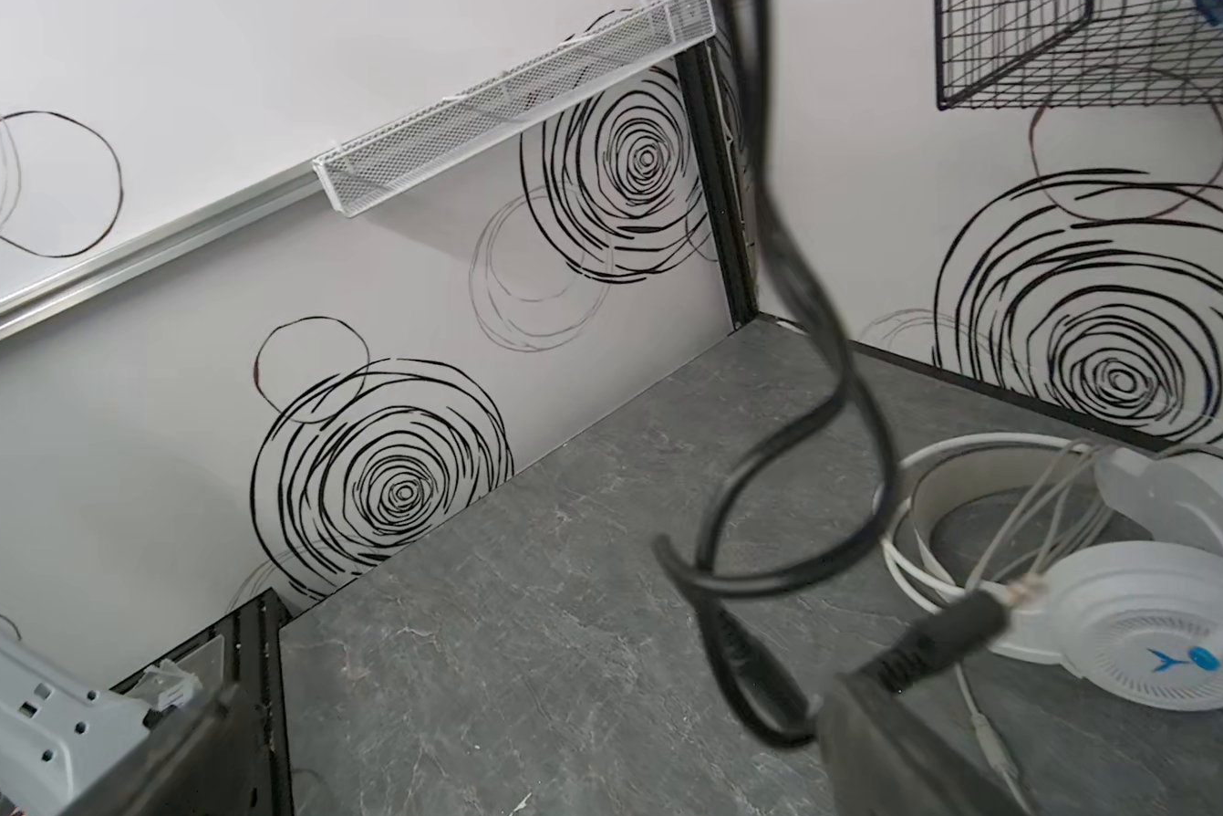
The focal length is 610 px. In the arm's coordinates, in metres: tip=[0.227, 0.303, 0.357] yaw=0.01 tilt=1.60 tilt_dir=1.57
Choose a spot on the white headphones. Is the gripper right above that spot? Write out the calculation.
White headphones: at (1172, 618)
Spot straight below the gripper: below the image
Gap right in the image ≈ 0.260 m
Gap up in the image ≈ 0.164 m
Image right, in the arm's axes = (cos(yaw), sin(yaw)) = (cos(0.01), sin(0.01)) = (1.000, 0.010)
Image up, in the arm's axes = (-sin(yaw), cos(yaw)) = (-0.010, 1.000)
Move = gap right × image right + gap up × image up = 0.260 × (1.000, 0.010) + 0.164 × (-0.010, 1.000) = (0.258, 0.167) m
New position = tip + move = (0.227, 0.303) + (0.258, 0.167) = (0.485, 0.470) m
Length of the move = √(0.258² + 0.167²) = 0.307 m
Lined up (within 0.02 m)? 0.307 ≥ 0.02, so no
